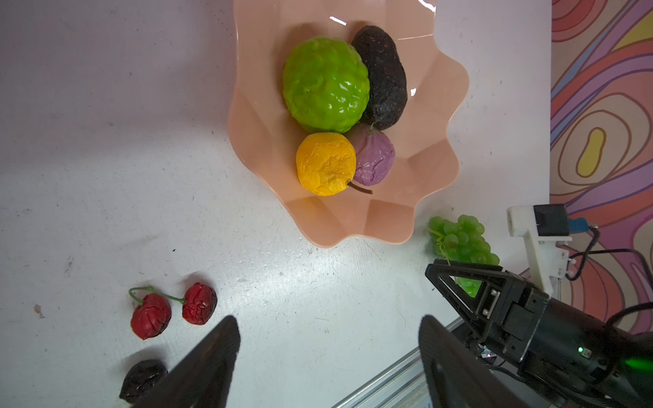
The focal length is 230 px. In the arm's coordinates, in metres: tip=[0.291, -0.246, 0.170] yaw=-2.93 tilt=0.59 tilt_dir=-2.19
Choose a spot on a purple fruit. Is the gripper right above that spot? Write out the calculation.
Purple fruit: at (372, 145)
Where the gripper would land: (256, 241)
Gap right in the image ≈ 0.099 m
Gap up in the image ≈ 0.089 m
Image right, in the arm's axes = (cos(yaw), sin(yaw)) = (cos(-2.93), sin(-2.93)) = (-0.978, -0.210)
Image up, in the arm's axes = (-sin(yaw), cos(yaw)) = (0.210, -0.978)
Move = gap right * image right + gap up * image up = 0.099 * (-0.978, -0.210) + 0.089 * (0.210, -0.978) = (-0.078, -0.108) m
New position = tip + move = (0.291, -0.246) + (-0.078, -0.108) = (0.213, -0.354) m
Length of the move = sqrt((-0.078)^2 + (-0.108)^2) = 0.133 m
Lined up (within 0.02 m)? 0.133 >= 0.02, so no
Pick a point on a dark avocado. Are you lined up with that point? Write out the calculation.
Dark avocado: at (372, 43)
Where the gripper would land: (256, 241)
Gap right in the image ≈ 0.100 m
Gap up in the image ≈ 0.177 m
Image right, in the arm's axes = (cos(yaw), sin(yaw)) = (cos(-2.93), sin(-2.93)) = (-0.978, -0.210)
Image up, in the arm's axes = (-sin(yaw), cos(yaw)) = (0.210, -0.978)
Move = gap right * image right + gap up * image up = 0.100 * (-0.978, -0.210) + 0.177 * (0.210, -0.978) = (-0.061, -0.194) m
New position = tip + move = (0.291, -0.246) + (-0.061, -0.194) = (0.230, -0.440) m
Length of the move = sqrt((-0.061)^2 + (-0.194)^2) = 0.203 m
Lined up (within 0.02 m)? 0.203 >= 0.02, so no
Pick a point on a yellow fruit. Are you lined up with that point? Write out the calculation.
Yellow fruit: at (325, 157)
Where the gripper would land: (256, 241)
Gap right in the image ≈ 0.044 m
Gap up in the image ≈ 0.075 m
Image right, in the arm's axes = (cos(yaw), sin(yaw)) = (cos(-2.93), sin(-2.93)) = (-0.978, -0.210)
Image up, in the arm's axes = (-sin(yaw), cos(yaw)) = (0.210, -0.978)
Move = gap right * image right + gap up * image up = 0.044 * (-0.978, -0.210) + 0.075 * (0.210, -0.978) = (-0.027, -0.083) m
New position = tip + move = (0.291, -0.246) + (-0.027, -0.083) = (0.264, -0.329) m
Length of the move = sqrt((-0.027)^2 + (-0.083)^2) = 0.087 m
Lined up (within 0.02 m)? 0.087 >= 0.02, so no
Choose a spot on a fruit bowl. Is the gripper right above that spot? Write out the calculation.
Fruit bowl: at (275, 24)
Where the gripper would land: (256, 241)
Gap right in the image ≈ 0.012 m
Gap up in the image ≈ 0.176 m
Image right, in the arm's axes = (cos(yaw), sin(yaw)) = (cos(-2.93), sin(-2.93)) = (-0.978, -0.210)
Image up, in the arm's axes = (-sin(yaw), cos(yaw)) = (0.210, -0.978)
Move = gap right * image right + gap up * image up = 0.012 * (-0.978, -0.210) + 0.176 * (0.210, -0.978) = (0.025, -0.175) m
New position = tip + move = (0.291, -0.246) + (0.025, -0.175) = (0.316, -0.421) m
Length of the move = sqrt(0.025^2 + (-0.175)^2) = 0.177 m
Lined up (within 0.02 m)? 0.177 >= 0.02, so no
